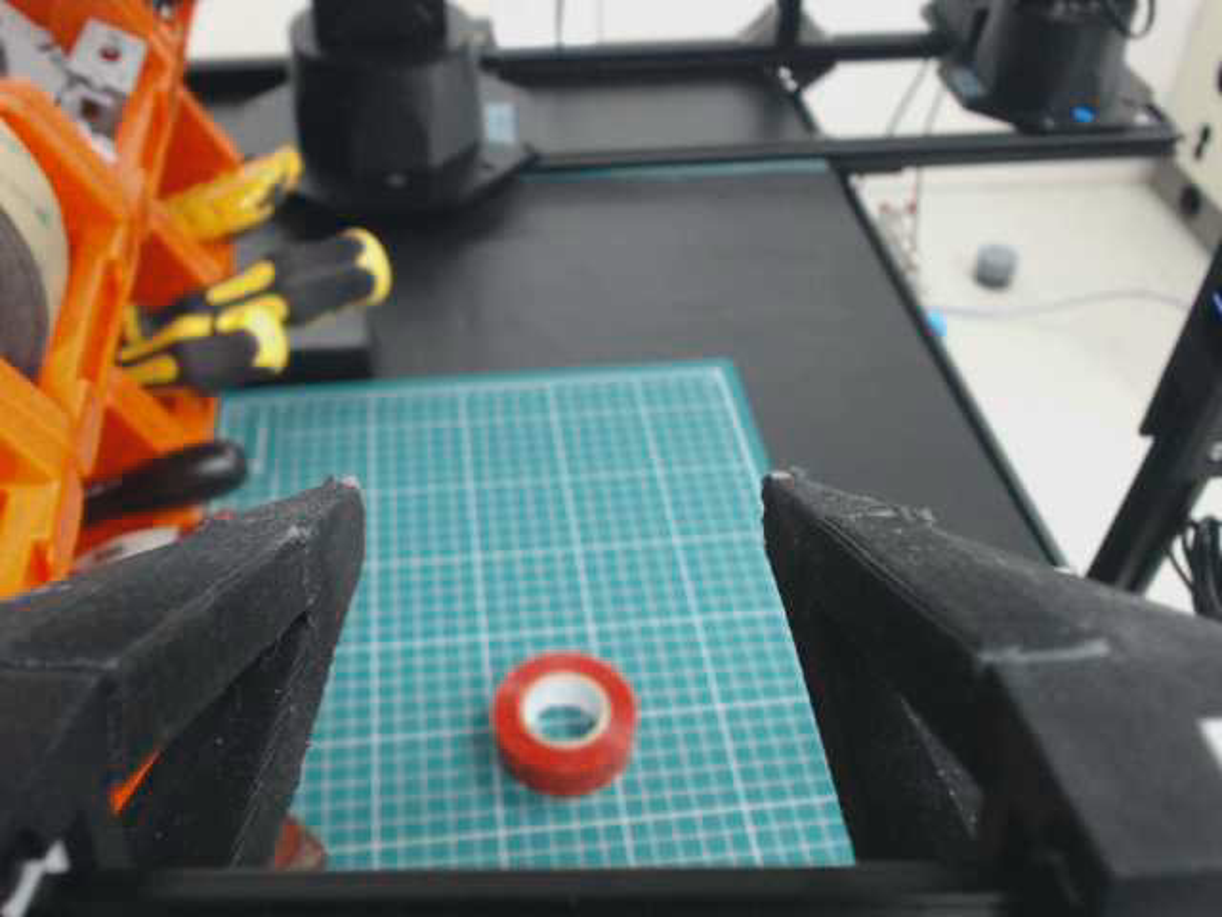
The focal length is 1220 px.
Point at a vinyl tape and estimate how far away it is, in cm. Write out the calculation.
Location: (31, 218)
Endpoints: (35, 161), (35, 373)
Apparent span = 373 - 161 = 212 px
Real span ≈ 5.2 cm
Depth = focal length * real span / apparent span = 1220 * 5.2 / 212 = 29.9 cm
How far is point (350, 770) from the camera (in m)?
0.51
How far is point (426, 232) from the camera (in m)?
0.81
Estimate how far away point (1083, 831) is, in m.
0.08
